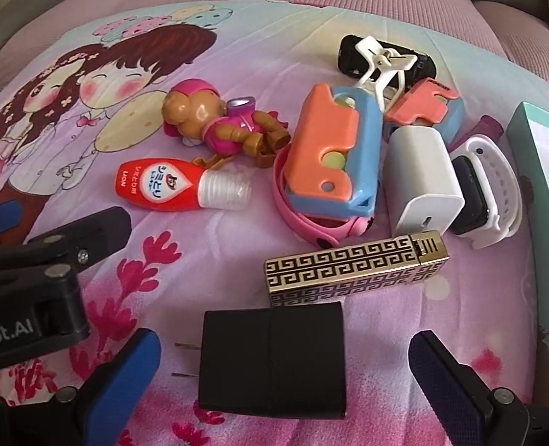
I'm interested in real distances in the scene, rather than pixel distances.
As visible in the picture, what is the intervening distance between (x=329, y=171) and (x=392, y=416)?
10.4 centimetres

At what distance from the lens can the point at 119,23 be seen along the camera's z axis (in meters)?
0.321

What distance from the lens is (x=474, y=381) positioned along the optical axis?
0.064 meters

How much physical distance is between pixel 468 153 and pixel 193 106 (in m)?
0.145

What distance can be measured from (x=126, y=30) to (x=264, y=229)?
1.132 feet

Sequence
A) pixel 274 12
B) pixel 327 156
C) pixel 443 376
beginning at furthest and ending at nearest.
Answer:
1. pixel 274 12
2. pixel 327 156
3. pixel 443 376

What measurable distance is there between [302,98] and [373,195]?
104mm

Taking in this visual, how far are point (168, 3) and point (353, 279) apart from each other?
514 millimetres

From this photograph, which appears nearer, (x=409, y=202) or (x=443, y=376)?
(x=443, y=376)

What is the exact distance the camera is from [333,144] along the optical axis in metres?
0.127

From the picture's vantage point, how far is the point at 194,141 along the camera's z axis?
6.71 inches

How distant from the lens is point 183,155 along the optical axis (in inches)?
6.88

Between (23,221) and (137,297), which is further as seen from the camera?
(23,221)

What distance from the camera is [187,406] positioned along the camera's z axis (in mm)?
104

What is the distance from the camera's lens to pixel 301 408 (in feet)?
0.269

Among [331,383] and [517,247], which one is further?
[517,247]

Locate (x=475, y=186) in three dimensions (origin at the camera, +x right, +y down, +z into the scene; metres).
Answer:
(0.093, -0.019, 0.118)

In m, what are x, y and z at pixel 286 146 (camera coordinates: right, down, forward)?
(0.006, -0.041, 0.155)

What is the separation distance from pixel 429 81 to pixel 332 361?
19.2 cm

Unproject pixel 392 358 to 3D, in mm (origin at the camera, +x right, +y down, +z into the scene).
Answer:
(49, 56, 109)

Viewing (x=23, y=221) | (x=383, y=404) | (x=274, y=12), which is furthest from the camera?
(x=274, y=12)

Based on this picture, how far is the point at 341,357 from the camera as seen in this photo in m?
0.089

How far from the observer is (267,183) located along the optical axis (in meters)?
0.160
